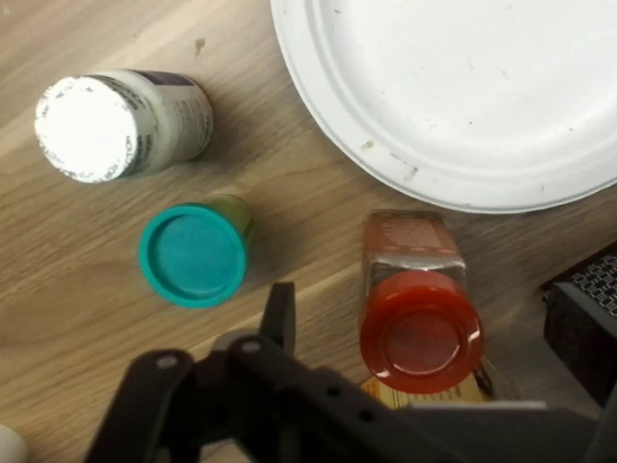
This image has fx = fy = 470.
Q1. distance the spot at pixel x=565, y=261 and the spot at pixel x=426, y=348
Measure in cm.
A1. 13.7

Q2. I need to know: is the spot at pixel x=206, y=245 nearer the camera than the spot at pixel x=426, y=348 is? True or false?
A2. false

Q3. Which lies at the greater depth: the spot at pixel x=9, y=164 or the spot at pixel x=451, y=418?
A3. spot at pixel x=9, y=164

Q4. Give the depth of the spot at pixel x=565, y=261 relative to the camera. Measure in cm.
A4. 25.6

